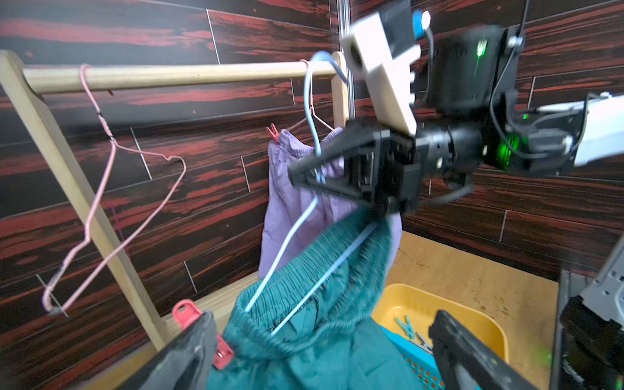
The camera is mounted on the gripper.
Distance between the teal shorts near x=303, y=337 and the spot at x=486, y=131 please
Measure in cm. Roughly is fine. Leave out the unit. 25
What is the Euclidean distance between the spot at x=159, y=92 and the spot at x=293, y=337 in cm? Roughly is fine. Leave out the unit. 56
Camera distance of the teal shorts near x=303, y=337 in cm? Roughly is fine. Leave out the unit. 21
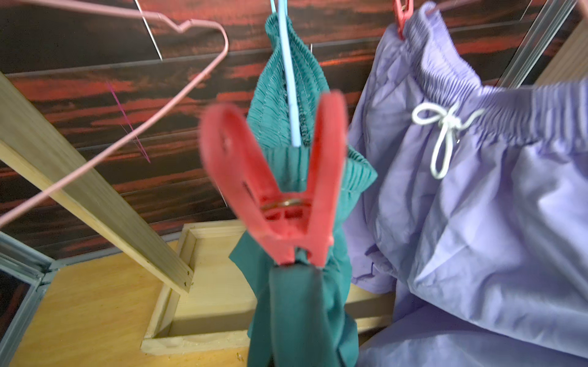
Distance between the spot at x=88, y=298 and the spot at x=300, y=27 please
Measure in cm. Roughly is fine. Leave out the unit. 65
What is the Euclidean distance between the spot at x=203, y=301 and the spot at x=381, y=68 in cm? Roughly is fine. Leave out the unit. 51
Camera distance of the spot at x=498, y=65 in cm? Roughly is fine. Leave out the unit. 45
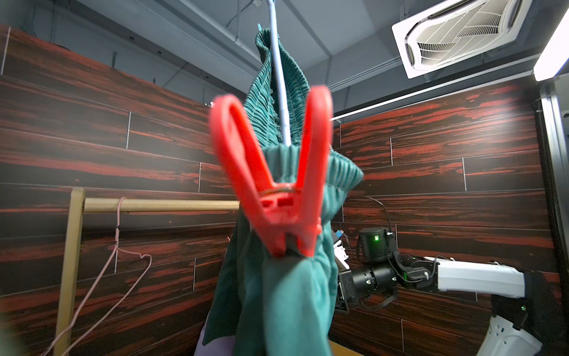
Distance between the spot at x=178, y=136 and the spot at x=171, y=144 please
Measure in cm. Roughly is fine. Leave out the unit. 4
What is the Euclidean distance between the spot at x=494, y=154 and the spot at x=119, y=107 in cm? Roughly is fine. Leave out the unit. 116
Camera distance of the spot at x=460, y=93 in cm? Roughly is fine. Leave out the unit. 71
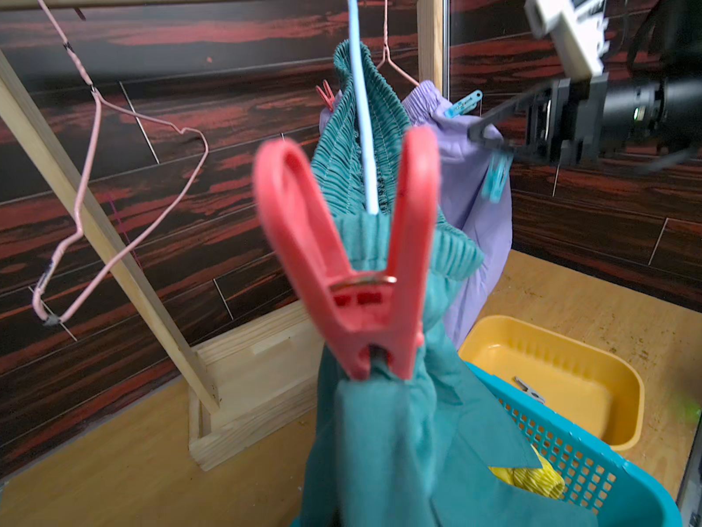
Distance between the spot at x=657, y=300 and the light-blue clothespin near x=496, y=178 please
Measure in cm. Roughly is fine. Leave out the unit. 53
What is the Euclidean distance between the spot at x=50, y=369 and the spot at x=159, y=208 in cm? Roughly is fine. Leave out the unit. 30
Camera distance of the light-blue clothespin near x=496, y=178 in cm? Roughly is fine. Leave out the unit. 36
